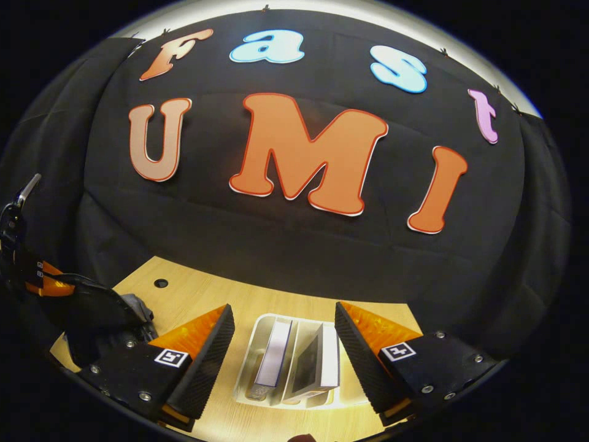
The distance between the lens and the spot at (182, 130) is 446 mm.
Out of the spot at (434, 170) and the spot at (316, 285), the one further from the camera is the spot at (316, 285).
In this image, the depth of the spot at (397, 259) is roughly 585 mm.
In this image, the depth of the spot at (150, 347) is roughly 58 mm.
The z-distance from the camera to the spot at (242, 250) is 617 mm.
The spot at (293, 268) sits 631 mm from the camera.
